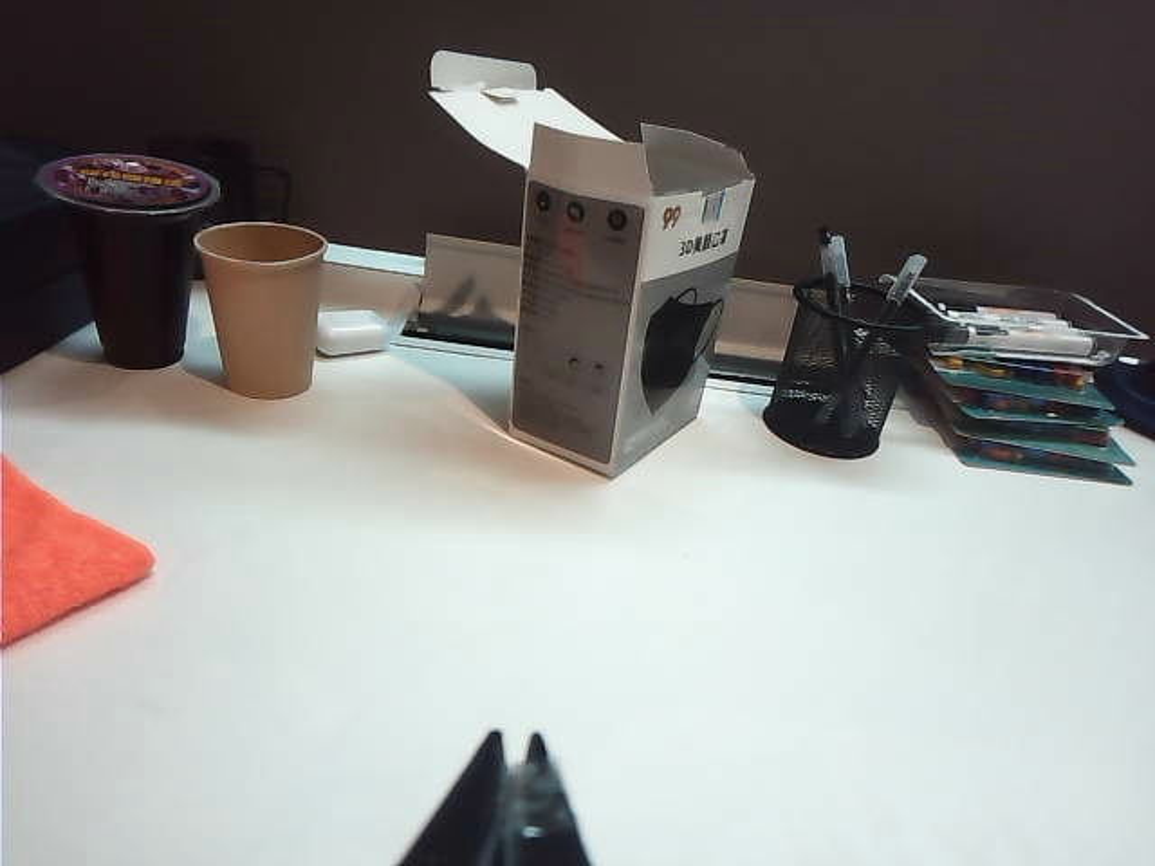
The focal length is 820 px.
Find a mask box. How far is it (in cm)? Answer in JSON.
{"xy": [625, 298], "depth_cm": 44.2}
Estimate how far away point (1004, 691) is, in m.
0.381
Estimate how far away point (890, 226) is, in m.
0.710
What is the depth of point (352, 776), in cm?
29.5
